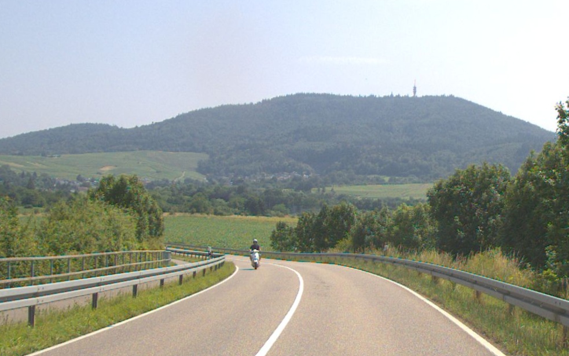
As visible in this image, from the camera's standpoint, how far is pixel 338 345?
13132 mm

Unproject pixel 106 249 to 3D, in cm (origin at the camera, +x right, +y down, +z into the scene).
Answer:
(-768, 297, 4158)

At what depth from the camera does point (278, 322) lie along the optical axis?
17.4 meters

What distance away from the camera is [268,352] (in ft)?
41.3

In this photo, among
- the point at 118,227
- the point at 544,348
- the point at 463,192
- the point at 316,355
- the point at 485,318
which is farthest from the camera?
the point at 463,192

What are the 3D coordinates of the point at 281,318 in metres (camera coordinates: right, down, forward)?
(-0.07, 2.60, 18.16)

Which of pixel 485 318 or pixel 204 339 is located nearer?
pixel 204 339

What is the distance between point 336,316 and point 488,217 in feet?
95.1

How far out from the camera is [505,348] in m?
12.3

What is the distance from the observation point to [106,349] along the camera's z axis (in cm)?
1326

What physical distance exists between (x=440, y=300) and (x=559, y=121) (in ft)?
16.1

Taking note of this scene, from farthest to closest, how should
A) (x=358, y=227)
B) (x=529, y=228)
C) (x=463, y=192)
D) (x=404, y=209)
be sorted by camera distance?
(x=358, y=227)
(x=404, y=209)
(x=463, y=192)
(x=529, y=228)

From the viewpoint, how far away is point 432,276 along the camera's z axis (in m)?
27.7

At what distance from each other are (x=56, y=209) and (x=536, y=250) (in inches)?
994

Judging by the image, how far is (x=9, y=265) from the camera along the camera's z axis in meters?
28.2

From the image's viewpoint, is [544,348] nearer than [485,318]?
Yes

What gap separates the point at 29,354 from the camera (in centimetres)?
1271

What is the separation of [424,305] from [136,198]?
4559 cm

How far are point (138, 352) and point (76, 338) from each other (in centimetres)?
245

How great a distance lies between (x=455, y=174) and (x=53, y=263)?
24.0 metres

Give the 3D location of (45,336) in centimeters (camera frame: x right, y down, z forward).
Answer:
(-358, 228, 1444)

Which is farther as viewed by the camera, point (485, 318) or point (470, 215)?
point (470, 215)

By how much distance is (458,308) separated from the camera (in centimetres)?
1873
